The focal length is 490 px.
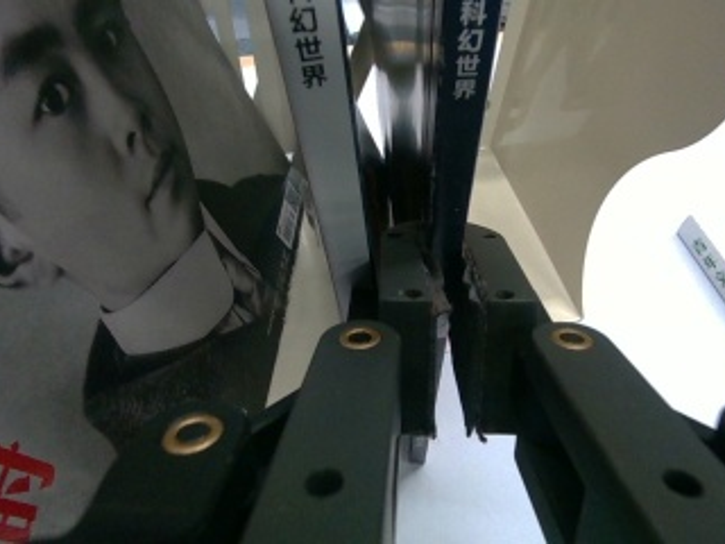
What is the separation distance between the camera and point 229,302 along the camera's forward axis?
20.5cm

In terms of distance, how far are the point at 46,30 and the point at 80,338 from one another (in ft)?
0.261

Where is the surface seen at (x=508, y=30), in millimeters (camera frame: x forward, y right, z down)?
(256, 78, -129)

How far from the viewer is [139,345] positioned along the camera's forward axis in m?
0.154

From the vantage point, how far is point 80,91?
141mm

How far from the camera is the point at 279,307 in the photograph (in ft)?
0.811

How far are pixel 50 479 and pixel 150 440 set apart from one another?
0.081 m

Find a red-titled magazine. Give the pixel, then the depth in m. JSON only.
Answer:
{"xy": [62, 227], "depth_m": 0.130}

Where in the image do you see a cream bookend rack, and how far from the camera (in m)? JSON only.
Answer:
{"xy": [615, 112], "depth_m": 0.196}

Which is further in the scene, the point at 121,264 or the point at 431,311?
the point at 121,264

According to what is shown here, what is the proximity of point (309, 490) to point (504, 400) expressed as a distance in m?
0.046

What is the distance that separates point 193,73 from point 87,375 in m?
0.125

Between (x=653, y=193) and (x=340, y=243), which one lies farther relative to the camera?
(x=653, y=193)

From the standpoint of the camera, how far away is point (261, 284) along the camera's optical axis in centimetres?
23.2

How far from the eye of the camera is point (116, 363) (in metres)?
0.144

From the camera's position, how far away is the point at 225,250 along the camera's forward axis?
20.7cm

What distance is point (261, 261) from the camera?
235 millimetres

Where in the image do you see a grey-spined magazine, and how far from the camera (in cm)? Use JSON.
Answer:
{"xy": [316, 125], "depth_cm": 7.8}

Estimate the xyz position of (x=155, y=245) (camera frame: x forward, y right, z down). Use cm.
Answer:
(16.5, -6.7, -0.8)

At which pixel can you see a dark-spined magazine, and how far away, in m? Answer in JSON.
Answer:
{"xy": [458, 137], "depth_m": 0.078}

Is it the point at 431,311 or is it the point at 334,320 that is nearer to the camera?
the point at 431,311
